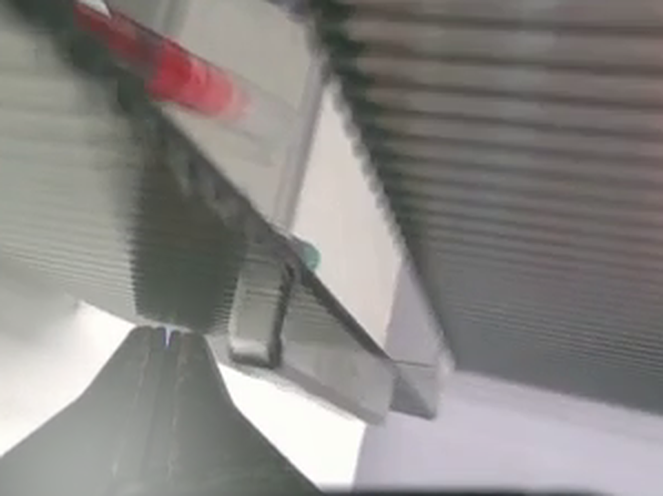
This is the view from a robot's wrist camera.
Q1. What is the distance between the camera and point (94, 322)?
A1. Point (94, 322) sits about 0.262 metres away.

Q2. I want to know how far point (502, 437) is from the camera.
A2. Point (502, 437) sits about 0.804 metres away.

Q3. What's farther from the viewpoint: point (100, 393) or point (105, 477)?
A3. I'd go with point (100, 393).

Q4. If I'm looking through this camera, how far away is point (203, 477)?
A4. The depth is 0.083 metres.

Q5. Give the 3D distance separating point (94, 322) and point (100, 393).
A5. Roughly 0.161 metres.

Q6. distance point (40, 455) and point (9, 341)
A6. The distance is about 0.145 metres.

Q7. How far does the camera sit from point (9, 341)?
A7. 0.221 metres, roughly.

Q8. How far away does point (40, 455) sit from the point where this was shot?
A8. It's about 0.086 metres away.

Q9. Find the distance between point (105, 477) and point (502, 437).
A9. About 0.758 metres apart.

